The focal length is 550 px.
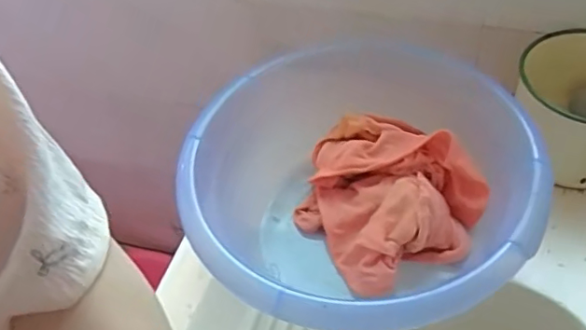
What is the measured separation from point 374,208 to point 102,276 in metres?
0.265

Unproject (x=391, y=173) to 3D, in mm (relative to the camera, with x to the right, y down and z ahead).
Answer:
(97, 9, 531)

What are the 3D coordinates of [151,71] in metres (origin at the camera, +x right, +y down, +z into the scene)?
(-0.203, -0.137, 0.855)

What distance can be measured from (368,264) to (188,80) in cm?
47.4

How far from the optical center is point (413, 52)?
545 millimetres

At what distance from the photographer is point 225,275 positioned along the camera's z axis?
0.411 metres

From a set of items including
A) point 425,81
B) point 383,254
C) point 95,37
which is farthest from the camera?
point 95,37

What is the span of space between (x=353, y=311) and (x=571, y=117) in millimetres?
283

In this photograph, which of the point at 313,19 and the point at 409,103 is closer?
the point at 409,103

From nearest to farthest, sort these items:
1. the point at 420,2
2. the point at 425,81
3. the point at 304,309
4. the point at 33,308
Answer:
1. the point at 33,308
2. the point at 304,309
3. the point at 425,81
4. the point at 420,2

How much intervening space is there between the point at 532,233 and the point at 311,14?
40.0 cm

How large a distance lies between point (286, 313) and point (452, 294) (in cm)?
11.7

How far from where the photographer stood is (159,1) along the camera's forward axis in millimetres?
773

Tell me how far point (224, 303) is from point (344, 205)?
0.146 meters

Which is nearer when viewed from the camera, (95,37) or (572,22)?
(572,22)

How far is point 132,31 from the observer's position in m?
0.821

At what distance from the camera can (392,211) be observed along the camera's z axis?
1.622 feet

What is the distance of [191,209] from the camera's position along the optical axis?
44.2 cm

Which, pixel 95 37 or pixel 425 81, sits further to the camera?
pixel 95 37

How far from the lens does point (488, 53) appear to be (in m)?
0.626

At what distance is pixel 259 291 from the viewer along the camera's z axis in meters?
0.393

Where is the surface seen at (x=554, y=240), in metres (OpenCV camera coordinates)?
(0.260, 0.075, 0.518)

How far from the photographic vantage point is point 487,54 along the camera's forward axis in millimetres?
628
